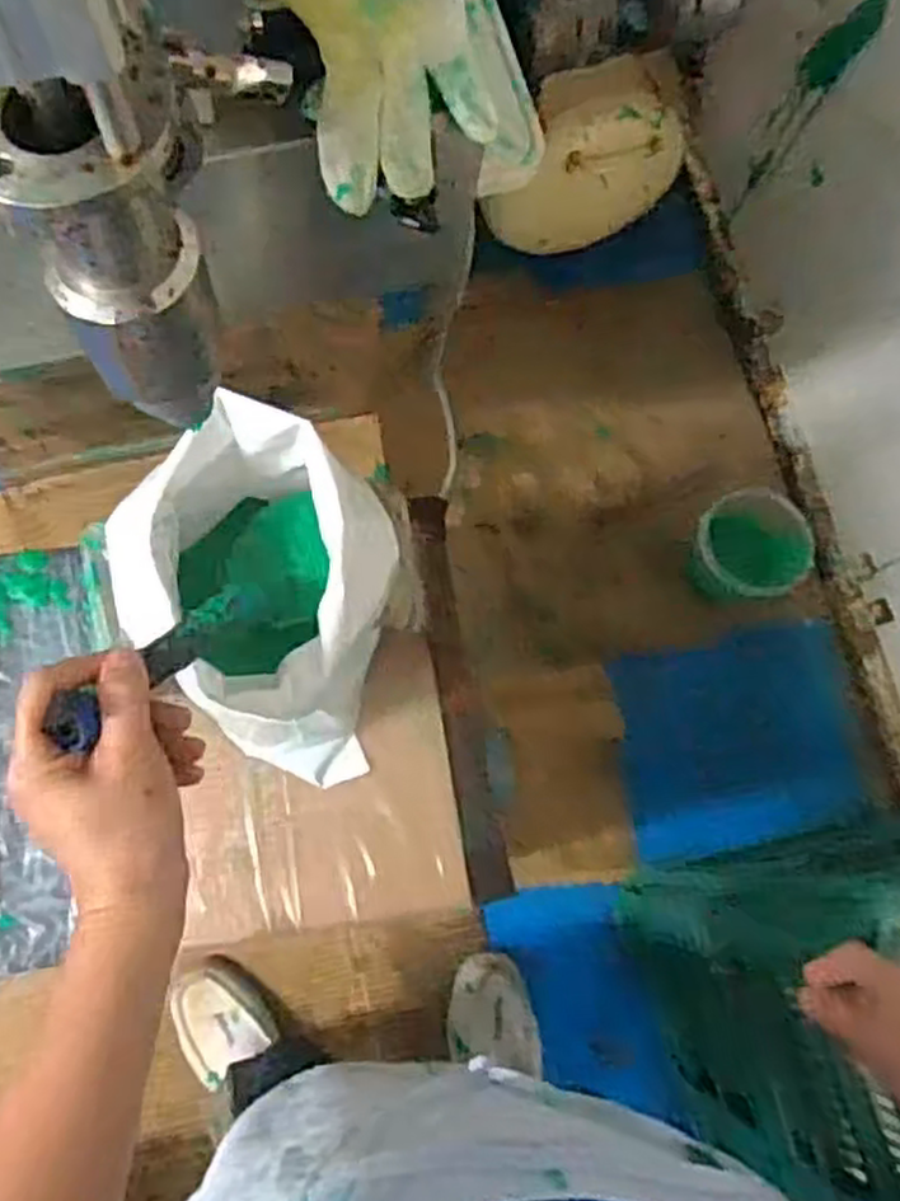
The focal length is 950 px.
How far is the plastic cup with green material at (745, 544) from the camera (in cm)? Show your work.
Opposite edges: (692, 545), (815, 545)
Actual span ~ 16.0 cm
Apparent span = 815 - 692 = 123 px
Distance from the camera = focal length * actual span / apparent span = 950 * 16.0 / 123 = 123.6 cm
